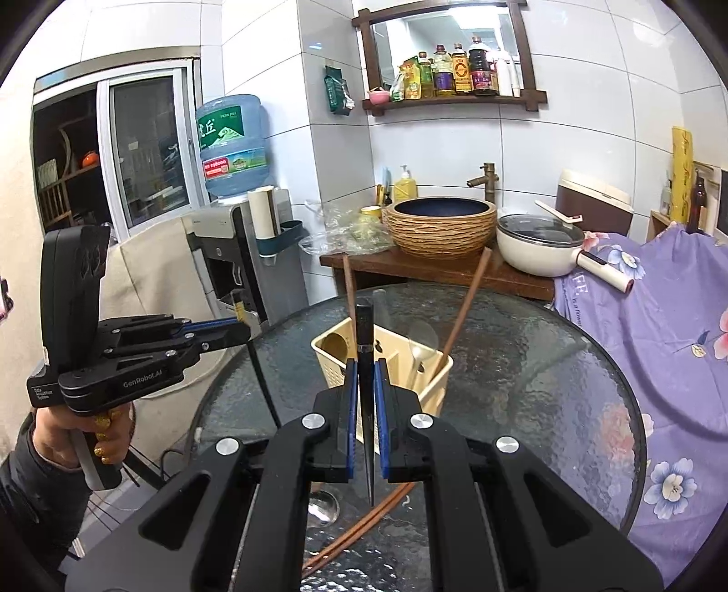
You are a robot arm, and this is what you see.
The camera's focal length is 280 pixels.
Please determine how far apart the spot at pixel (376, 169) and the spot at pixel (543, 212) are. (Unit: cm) about 78.1 centimetres
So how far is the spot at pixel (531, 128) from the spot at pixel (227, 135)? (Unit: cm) about 112.8 centimetres
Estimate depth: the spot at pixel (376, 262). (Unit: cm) about 90.8 centimetres
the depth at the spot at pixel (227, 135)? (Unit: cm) about 77.8 centimetres
